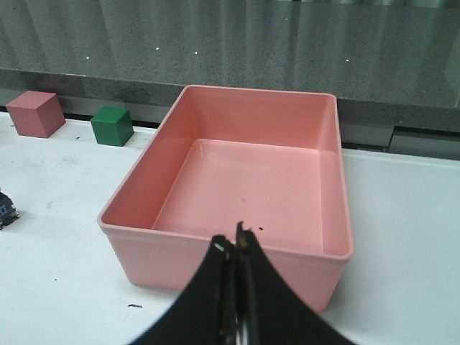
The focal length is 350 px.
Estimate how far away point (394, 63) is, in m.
0.655
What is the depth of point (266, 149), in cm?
59.5
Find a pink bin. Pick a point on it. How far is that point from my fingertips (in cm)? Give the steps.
Where the fingertips would meet: at (236, 261), depth ≈ 11.7 cm
Pink bin: at (235, 154), depth ≈ 58.5 cm
Ahead = object depth - fingertip depth = 58.5 - 11.7 = 46.8 cm
Right of the fingertips ≈ 1.0 cm
Down from the fingertips ≈ -4.7 cm
Straight-line distance = sqrt(ahead^2 + right^2 + down^2) = sqrt(46.8^2 + 1.0^2 + (-4.7)^2) = 47.0 cm
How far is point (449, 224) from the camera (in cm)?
46.7
